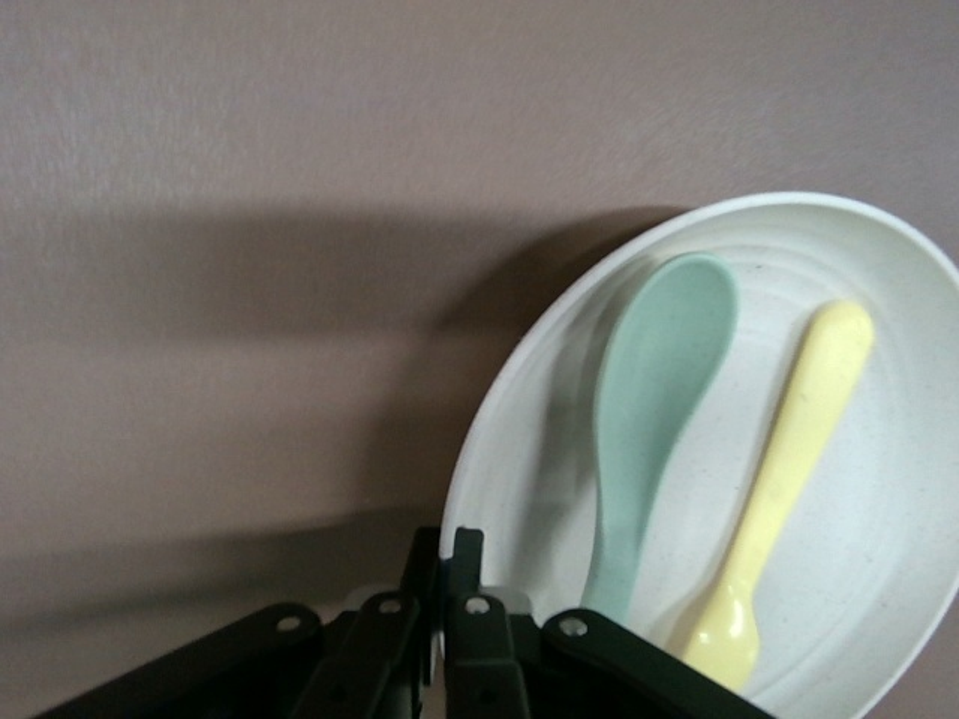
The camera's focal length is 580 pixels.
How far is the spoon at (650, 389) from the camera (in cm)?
16.3
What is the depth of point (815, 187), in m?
0.184
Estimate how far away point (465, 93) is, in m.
0.143
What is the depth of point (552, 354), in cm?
16.0
